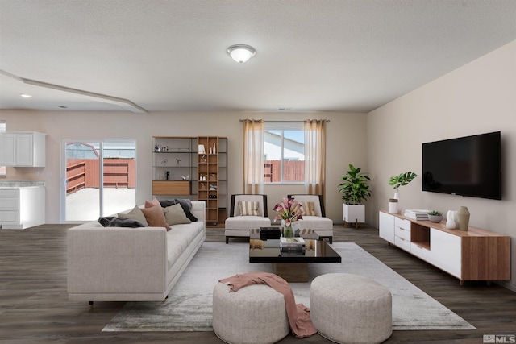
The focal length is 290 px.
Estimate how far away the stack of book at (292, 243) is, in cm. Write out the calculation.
Endpoints: (279, 244), (305, 244)
Actual size ≈ 30.3 cm
Size in pixels = 305 - 279 = 26 px
Distance from the camera = focal length · actual size / size in pixels = 290 · 30.3 / 26 = 338.0 cm
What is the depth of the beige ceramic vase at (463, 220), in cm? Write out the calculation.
Endpoints: (463, 206), (463, 231)
Actual size ≈ 29.7 cm
Size in pixels = 231 - 206 = 25 px
Distance from the camera = focal length · actual size / size in pixels = 290 · 29.7 / 25 = 344.5 cm
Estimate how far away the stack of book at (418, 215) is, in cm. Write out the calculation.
Endpoints: (403, 214), (428, 214)
Actual size ≈ 35.5 cm
Size in pixels = 428 - 403 = 25 px
Distance from the camera = focal length · actual size / size in pixels = 290 · 35.5 / 25 = 411.8 cm
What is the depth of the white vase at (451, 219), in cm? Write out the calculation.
Endpoints: (450, 210), (451, 229)
Actual size ≈ 23.8 cm
Size in pixels = √((451 - 450)² + (229 - 210)²) = 19 px
Distance from the camera = focal length · actual size / size in pixels = 290 · 23.8 / 19 = 363.3 cm
